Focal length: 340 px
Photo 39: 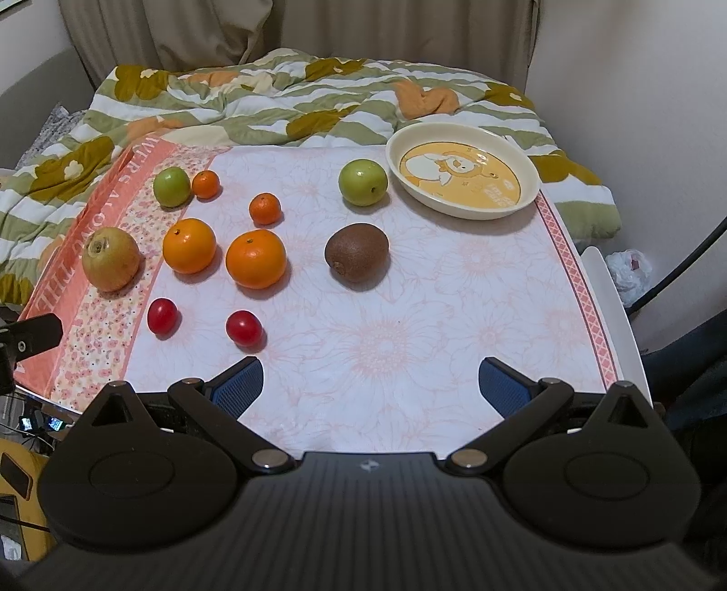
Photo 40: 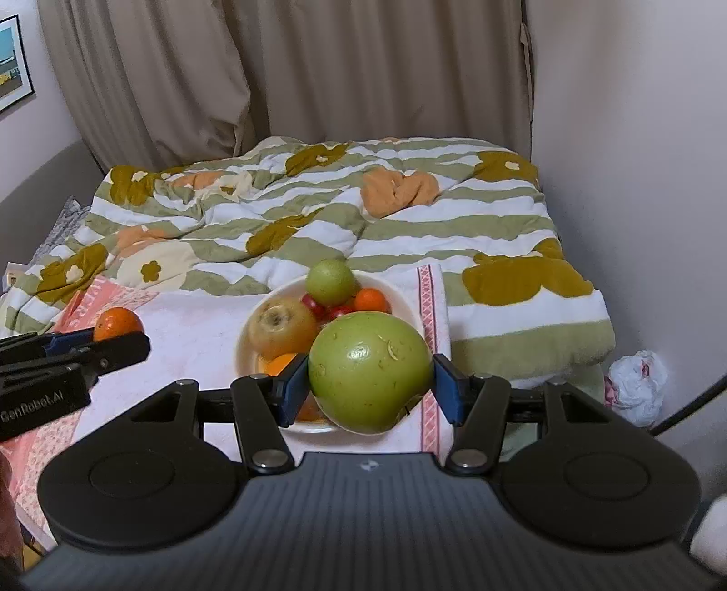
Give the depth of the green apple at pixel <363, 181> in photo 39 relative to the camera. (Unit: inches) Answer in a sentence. That's 13.9 inches.
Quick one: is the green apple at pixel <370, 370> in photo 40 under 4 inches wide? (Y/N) Y
